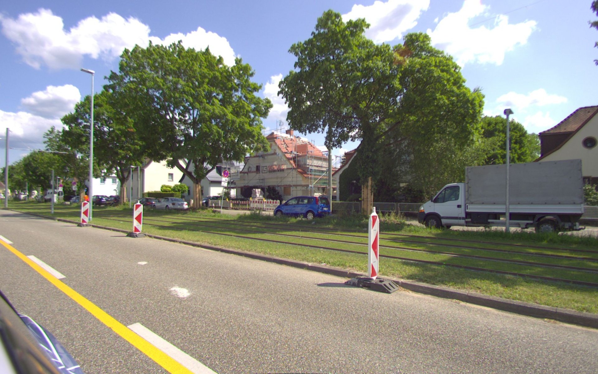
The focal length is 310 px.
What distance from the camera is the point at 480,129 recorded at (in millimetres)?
14081

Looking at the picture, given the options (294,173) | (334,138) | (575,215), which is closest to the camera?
(575,215)

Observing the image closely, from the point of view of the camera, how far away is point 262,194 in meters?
37.4

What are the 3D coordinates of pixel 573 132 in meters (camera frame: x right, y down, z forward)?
(20.29, -3.73, 22.57)

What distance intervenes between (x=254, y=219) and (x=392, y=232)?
30.3ft

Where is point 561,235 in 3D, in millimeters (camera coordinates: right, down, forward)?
(8726, 1581, 10160)

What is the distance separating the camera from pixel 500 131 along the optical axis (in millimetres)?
38292

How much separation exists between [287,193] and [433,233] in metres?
27.4

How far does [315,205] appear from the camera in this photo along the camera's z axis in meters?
18.7

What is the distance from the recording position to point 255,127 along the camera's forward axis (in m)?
29.3

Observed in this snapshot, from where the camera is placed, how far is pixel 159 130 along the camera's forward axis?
1066 inches

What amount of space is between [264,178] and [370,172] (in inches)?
986

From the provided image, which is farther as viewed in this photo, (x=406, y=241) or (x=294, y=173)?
(x=294, y=173)

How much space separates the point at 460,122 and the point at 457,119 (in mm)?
246

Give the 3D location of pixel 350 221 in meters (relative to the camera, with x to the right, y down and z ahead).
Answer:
(2.94, 1.79, 16.29)

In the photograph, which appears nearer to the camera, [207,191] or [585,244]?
[585,244]

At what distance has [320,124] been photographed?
1969cm

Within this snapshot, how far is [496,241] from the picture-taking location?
1056cm

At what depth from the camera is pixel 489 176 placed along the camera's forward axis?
41.9 ft

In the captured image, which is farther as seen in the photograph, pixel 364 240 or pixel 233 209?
pixel 233 209

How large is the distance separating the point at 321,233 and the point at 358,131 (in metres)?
10.1

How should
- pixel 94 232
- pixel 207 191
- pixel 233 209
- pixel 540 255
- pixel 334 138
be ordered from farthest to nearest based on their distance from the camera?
pixel 207 191
pixel 233 209
pixel 334 138
pixel 94 232
pixel 540 255

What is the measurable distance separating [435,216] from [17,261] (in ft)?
47.3
